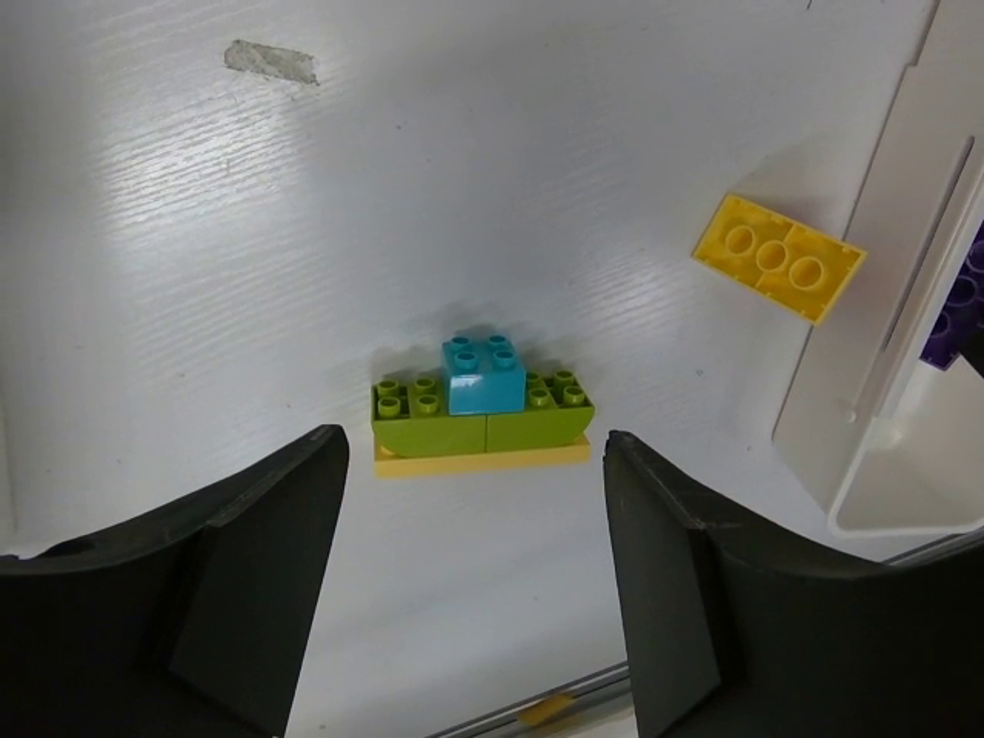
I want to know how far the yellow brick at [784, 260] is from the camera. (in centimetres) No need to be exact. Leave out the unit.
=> 24
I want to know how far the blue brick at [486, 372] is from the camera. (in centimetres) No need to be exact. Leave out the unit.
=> 25
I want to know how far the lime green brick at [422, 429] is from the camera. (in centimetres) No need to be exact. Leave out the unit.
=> 25
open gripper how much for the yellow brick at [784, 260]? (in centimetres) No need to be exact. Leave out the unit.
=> 3
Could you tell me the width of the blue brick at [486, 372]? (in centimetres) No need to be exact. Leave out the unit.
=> 3
